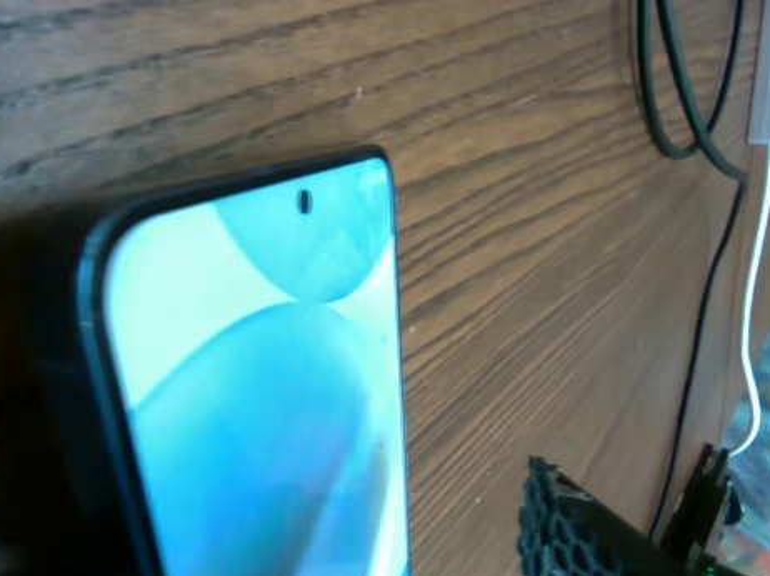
### My hand camera: how far up or down to the phone from my aim in inches?
up: 1.0 inches

### is the phone left of the jaws
yes

